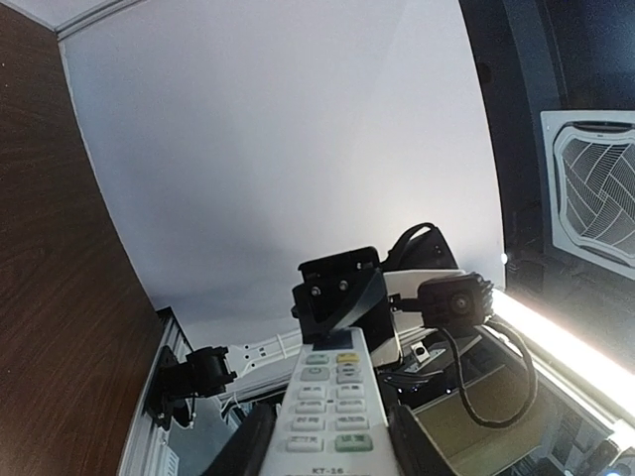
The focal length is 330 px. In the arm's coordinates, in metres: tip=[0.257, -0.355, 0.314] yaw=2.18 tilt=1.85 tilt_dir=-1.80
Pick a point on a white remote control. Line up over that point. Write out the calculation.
White remote control: pixel (331, 425)
Going straight down, the gripper lands at: (329, 421)
Error right in the image ≈ 0.001 m
Error up in the image ≈ -0.002 m
Image right, in the arm's axes = (cos(yaw), sin(yaw)) = (cos(2.18), sin(2.18)) = (-0.572, 0.820)
Image up, in the arm's axes = (-sin(yaw), cos(yaw)) = (-0.820, -0.572)
Move = error right × image right + error up × image up = 0.001 × (-0.572, 0.820) + (-0.002) × (-0.820, -0.572) = (0.001, 0.002) m
Goal = tip + move = (0.257, -0.355) + (0.001, 0.002) = (0.258, -0.353) m
Length of the move = √(0.001² + 0.002²) = 0.002 m
Lined up already (within 0.02 m)? 0.002 < 0.02, so yes
